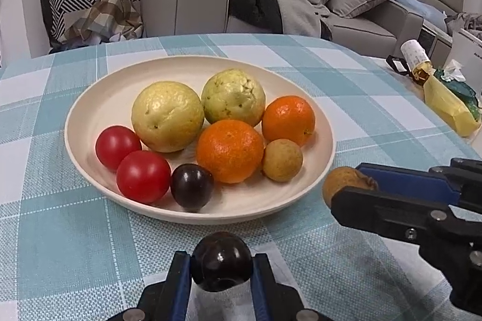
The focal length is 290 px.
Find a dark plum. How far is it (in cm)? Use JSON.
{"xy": [222, 262], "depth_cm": 11.2}
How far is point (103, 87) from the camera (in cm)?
22.4
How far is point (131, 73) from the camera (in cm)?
24.5
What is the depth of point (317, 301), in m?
0.141
